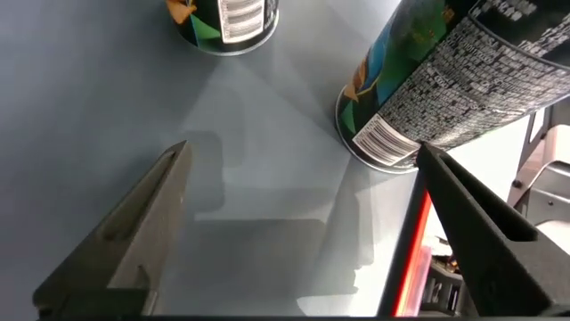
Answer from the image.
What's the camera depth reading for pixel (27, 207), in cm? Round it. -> 14
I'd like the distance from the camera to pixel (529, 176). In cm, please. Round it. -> 36
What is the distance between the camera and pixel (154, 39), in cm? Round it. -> 18
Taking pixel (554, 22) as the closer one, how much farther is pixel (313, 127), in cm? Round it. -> 11
